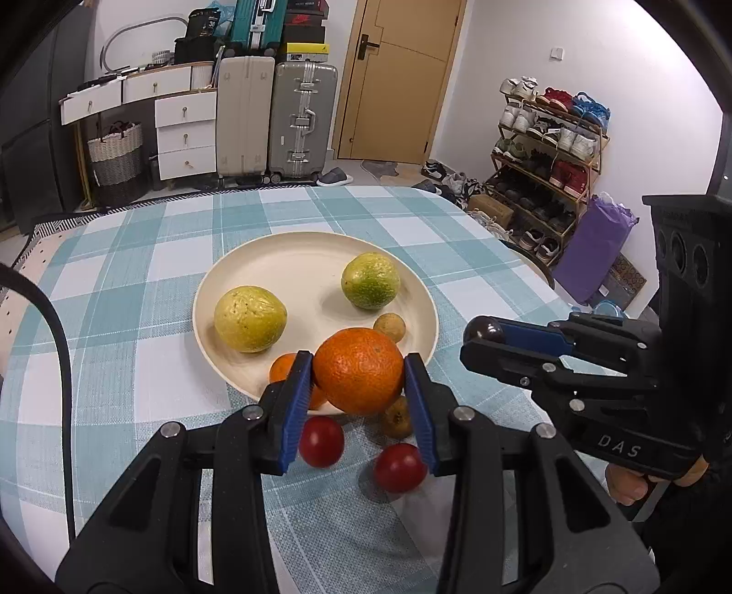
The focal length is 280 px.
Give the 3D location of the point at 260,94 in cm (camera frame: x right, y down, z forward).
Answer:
(-56.7, -110.7, 126.8)

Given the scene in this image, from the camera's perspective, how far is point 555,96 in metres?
1.134

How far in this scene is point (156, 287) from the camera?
25.8 centimetres

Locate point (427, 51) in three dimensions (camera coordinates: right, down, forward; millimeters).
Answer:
(606, -2053, 1759)

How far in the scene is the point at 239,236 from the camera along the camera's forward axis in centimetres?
35.4

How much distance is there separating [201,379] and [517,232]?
2.002 m

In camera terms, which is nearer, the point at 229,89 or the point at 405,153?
the point at 229,89

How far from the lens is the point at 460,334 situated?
288 millimetres

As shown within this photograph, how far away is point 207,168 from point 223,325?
174.0 centimetres

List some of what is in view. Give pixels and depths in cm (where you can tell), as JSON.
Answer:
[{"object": "cream plate", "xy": [293, 256], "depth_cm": 32.3}, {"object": "yellow-green guava", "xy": [250, 318], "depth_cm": 19.4}, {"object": "teal checked cloth", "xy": [137, 256], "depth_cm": 28.6}, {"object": "brownish fruit", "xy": [397, 416], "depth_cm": 17.8}, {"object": "green citrus", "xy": [370, 281], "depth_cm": 25.5}, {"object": "small tan fruit", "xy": [390, 326]}]

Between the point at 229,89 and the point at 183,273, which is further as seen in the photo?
the point at 229,89

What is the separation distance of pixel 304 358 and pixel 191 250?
28.8 cm

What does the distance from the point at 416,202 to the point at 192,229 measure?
0.412 metres

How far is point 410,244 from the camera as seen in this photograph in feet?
1.344

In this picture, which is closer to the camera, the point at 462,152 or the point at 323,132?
the point at 323,132

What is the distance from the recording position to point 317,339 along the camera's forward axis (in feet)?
0.818

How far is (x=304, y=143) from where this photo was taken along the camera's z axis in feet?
5.135

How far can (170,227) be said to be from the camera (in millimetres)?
346
